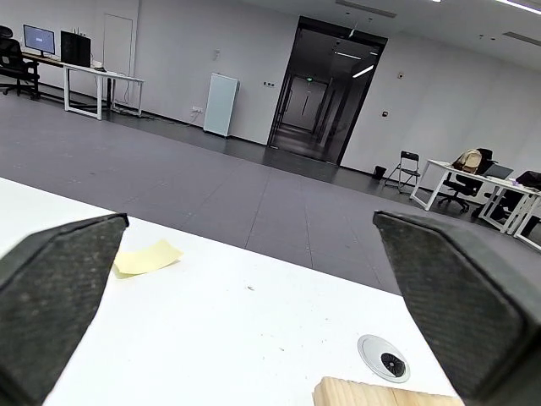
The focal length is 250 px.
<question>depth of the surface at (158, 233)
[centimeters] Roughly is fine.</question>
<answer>I'd estimate 43 cm.</answer>
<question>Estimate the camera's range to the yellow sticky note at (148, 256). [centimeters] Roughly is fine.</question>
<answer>Depth: 36 cm.</answer>
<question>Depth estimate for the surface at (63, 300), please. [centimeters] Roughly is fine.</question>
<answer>That's 7 cm.</answer>
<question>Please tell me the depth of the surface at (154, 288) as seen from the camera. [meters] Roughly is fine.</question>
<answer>The depth is 0.32 m.</answer>
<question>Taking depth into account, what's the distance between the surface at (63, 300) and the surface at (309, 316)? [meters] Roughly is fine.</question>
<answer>About 0.32 m apart.</answer>
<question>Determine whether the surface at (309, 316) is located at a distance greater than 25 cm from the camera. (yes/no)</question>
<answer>Yes</answer>
